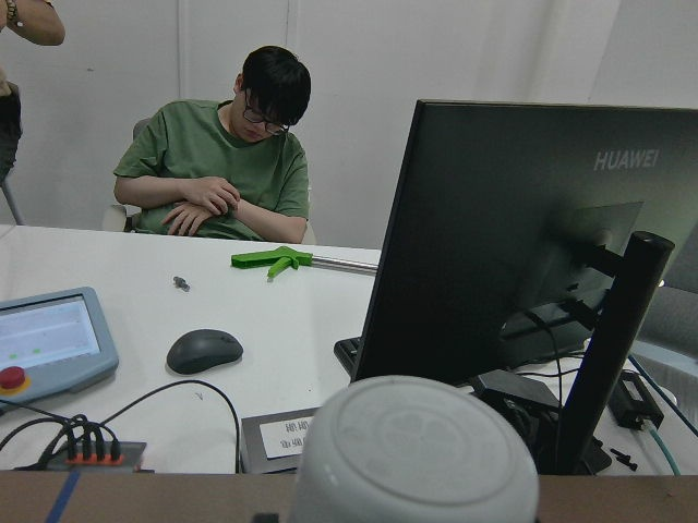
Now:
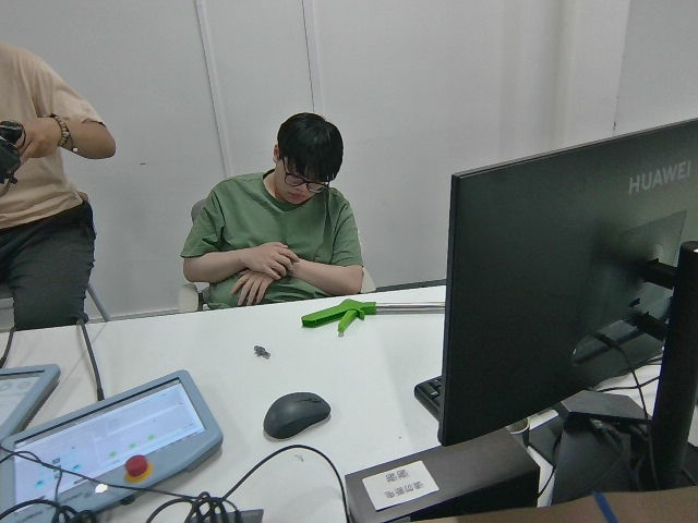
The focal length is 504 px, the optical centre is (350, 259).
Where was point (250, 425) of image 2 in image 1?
[152, 355]
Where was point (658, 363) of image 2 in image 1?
[579, 356]
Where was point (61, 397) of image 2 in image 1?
out of view
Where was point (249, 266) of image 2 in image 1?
[186, 197]
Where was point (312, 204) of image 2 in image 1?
[266, 145]
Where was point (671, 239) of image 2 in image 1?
[622, 227]
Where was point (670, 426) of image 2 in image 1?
[581, 415]
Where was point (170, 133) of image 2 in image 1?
[126, 42]
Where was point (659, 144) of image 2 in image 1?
[633, 123]
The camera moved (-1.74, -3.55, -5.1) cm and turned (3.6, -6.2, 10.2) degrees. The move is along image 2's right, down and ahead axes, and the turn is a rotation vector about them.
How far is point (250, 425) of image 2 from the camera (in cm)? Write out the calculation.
Same point in image 1: (152, 355)
Lens distortion: small
Corrected for the turn = (152, 355) rotated by (-3.6, 6.2, -10.2) degrees = (232, 413)
Disparity in x = 232 - 250 = -18 px
Pixels from centre = 232 - 350 = -118 px
Depth = (focal length * move right - pixels from centre * move ahead) / disparity = (504 * (-1.74) - (-118) * (-5.1)) / (-18) = (-876.96 - 601.8) / (-18) = -1478.76 / (-18) = 82.2 cm
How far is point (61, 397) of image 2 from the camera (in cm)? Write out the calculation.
Same point in image 1: out of view, so can't triangulate
Estimated depth ≈ 92.6 cm
